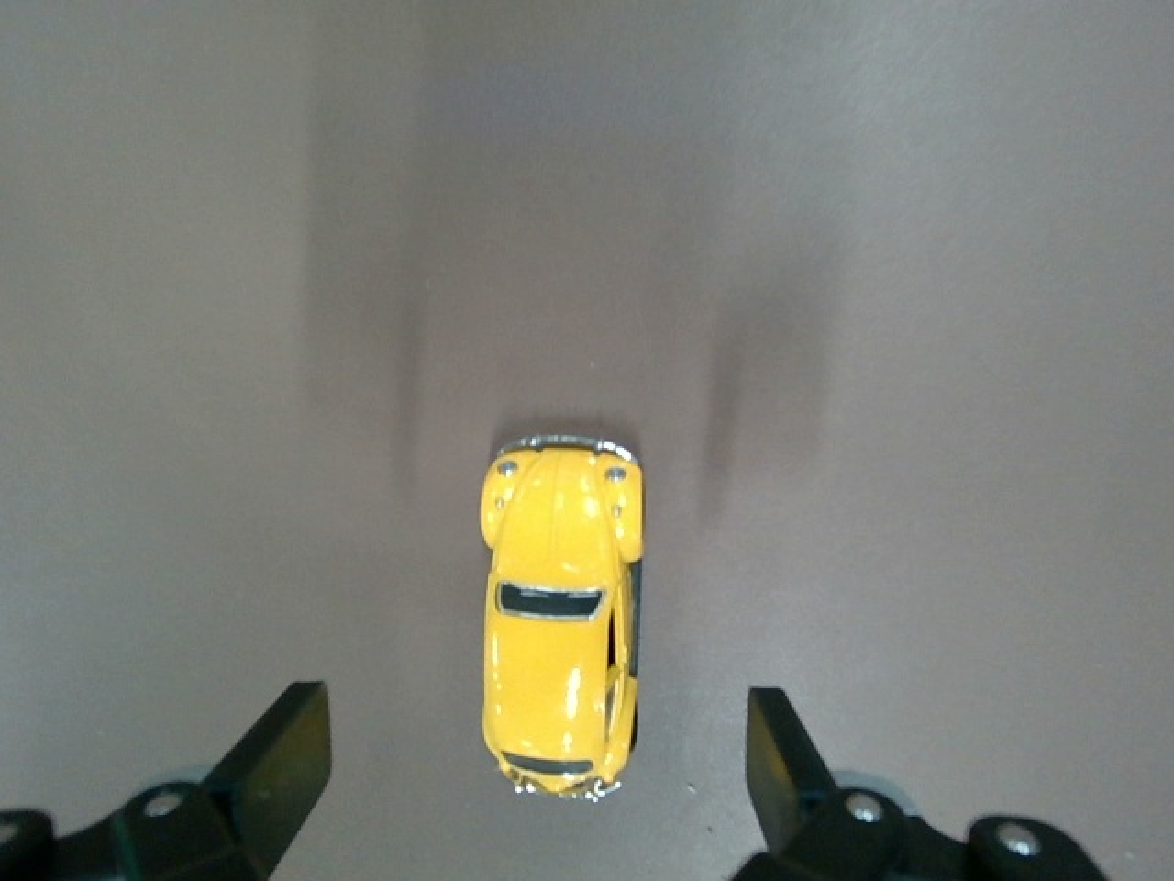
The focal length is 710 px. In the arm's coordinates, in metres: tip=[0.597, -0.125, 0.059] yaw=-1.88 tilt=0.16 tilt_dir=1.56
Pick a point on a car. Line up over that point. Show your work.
Car: pixel (558, 621)
Spot straight below the gripper: (566, 648)
Offset right in the picture ≈ -0.002 m
Offset up in the picture ≈ 0.007 m
Picture right, in the arm's axes = (cos(yaw), sin(yaw)) = (cos(-1.88), sin(-1.88)) = (-0.304, -0.953)
Picture up, in the arm's axes = (-sin(yaw), cos(yaw)) = (0.953, -0.304)
Move = offset right × picture right + offset up × picture up = -0.002 × (-0.304, -0.953) + 0.007 × (0.953, -0.304) = (0.007, 0.000) m
Target = tip + move = (0.597, -0.125) + (0.007, 0.000) = (0.604, -0.125) m
Distance to move = √(0.007² + 0.000²) = 0.007 m
Lined up already (within 0.02 m)? 0.007 < 0.02, so yes
